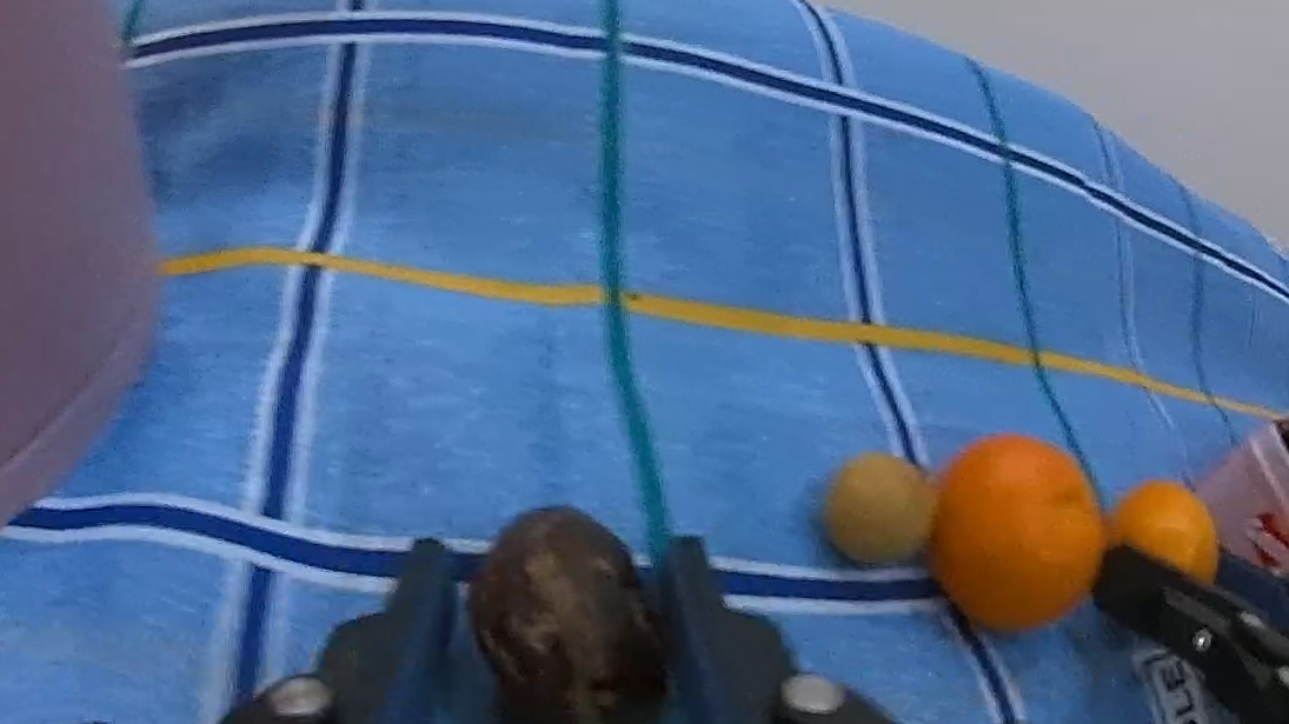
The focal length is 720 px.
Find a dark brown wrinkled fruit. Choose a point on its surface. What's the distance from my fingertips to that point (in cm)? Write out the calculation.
Where the fingertips would meet: pixel (551, 568), depth ≈ 13.1 cm
Dark brown wrinkled fruit: pixel (557, 613), depth ≈ 9.6 cm
Ahead = object depth − fingertip depth = 9.6 − 13.1 = -3.5 cm
Right of the fingertips ≈ 0.1 cm
Down from the fingertips ≈ -0.3 cm
Total distance = √(ahead² + right² + down²) = √((-3.5)² + 0.1² + (-0.3)²) = 3.5 cm
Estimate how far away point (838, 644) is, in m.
0.133
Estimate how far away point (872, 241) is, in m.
0.207
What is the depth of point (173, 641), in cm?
10.1
